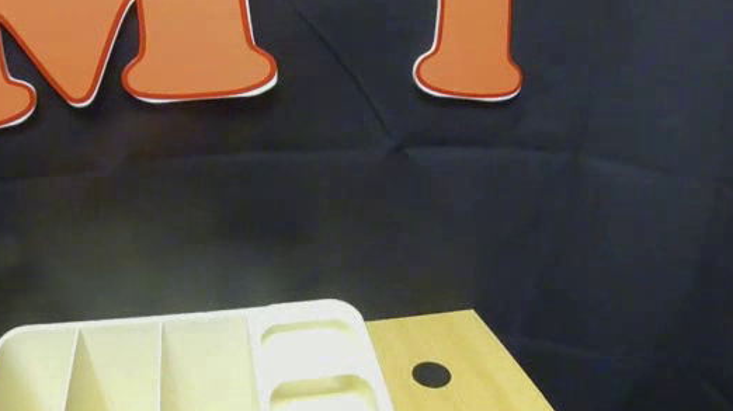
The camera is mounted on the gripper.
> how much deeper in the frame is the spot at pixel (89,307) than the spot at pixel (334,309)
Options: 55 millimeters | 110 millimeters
110 millimeters
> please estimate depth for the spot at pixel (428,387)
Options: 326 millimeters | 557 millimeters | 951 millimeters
557 millimeters
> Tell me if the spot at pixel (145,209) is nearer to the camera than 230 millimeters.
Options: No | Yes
No
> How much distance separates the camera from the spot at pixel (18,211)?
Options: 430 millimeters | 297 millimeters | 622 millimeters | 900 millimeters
430 millimeters
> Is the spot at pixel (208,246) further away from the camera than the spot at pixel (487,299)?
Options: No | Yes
No
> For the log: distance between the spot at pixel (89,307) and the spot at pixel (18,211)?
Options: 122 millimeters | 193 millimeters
193 millimeters
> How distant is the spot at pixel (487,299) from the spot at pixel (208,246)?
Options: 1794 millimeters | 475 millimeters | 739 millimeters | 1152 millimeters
475 millimeters
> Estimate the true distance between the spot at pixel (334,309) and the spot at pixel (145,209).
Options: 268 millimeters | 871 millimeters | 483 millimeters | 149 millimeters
268 millimeters
